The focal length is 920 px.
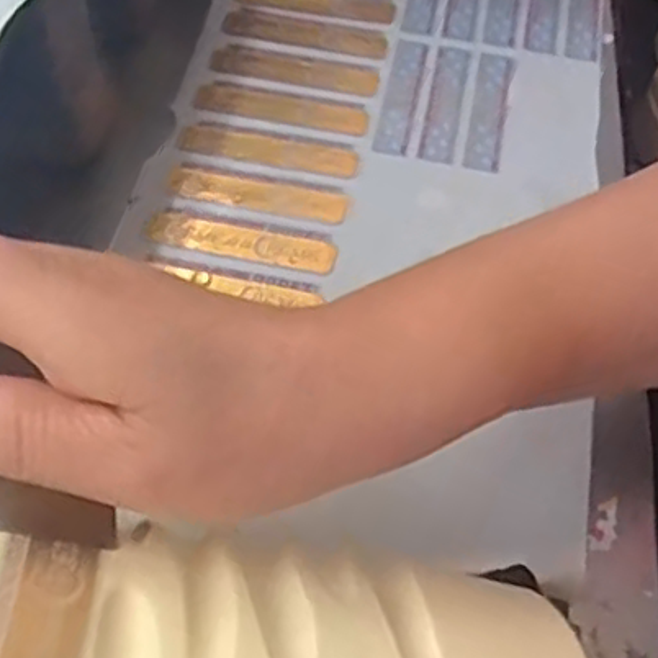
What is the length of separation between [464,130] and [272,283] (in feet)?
0.457

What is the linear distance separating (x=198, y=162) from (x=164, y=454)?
0.905 ft

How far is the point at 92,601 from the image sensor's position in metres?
0.231

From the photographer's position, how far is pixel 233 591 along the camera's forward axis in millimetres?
244

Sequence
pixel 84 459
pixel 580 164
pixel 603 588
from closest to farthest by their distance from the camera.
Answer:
pixel 84 459
pixel 603 588
pixel 580 164

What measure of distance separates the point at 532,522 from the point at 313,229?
0.171 metres

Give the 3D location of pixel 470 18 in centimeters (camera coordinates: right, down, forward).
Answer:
(8.5, -18.5, 53.2)

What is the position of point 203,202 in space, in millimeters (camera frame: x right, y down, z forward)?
(-63, -65, 463)

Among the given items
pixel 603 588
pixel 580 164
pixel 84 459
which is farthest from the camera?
pixel 580 164

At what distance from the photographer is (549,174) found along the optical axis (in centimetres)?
47.9

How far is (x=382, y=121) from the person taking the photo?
49.5 centimetres

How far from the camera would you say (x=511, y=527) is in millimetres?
392

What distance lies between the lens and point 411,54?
0.520 m

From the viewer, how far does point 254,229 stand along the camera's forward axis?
45.5 cm

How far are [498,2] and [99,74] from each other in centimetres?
24.8

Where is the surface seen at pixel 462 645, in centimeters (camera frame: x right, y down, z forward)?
(3.6, 8.5, 26.0)

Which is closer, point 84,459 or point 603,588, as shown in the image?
point 84,459

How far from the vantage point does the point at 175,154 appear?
480 millimetres

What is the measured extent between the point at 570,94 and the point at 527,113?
3.0cm

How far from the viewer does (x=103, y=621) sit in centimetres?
22.9

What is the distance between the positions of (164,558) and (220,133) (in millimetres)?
290

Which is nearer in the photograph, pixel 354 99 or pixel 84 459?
pixel 84 459
